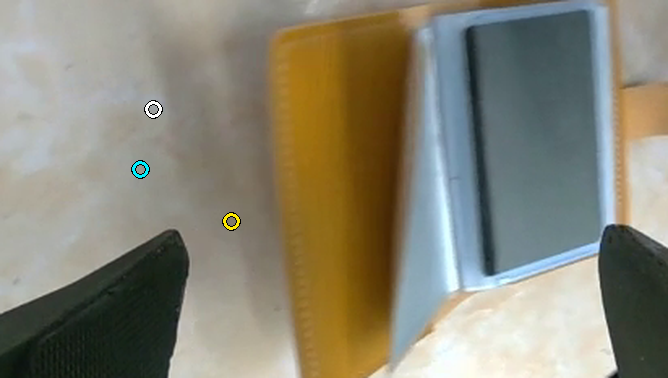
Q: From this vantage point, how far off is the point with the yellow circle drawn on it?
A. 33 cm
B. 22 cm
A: B
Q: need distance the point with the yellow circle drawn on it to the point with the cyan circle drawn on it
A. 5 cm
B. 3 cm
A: B
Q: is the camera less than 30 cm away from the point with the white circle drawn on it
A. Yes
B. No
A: A
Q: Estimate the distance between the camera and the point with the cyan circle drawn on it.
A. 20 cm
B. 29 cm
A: A
